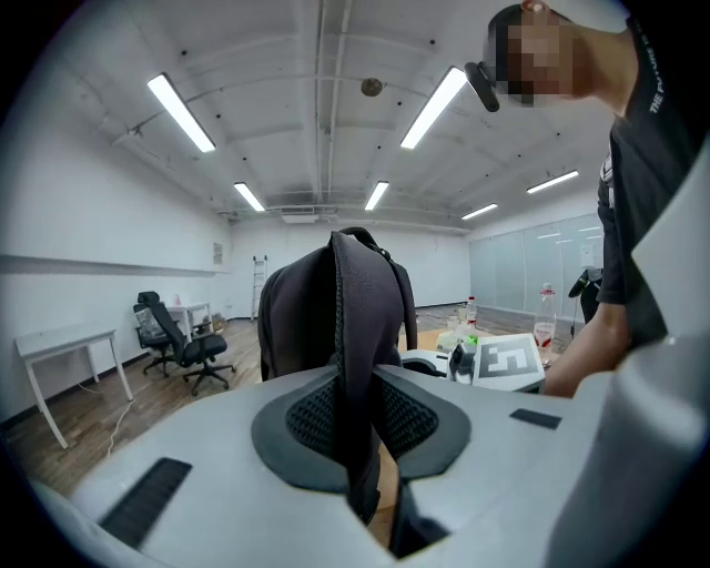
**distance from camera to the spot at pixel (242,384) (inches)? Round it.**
61 in.

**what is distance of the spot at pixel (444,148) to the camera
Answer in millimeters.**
2663 mm.

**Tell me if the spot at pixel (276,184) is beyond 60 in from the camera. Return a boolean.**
True

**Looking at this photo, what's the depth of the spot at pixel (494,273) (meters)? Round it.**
4.56 m.

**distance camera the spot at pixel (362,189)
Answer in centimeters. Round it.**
436 cm.

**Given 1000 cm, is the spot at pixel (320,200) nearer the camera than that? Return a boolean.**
True

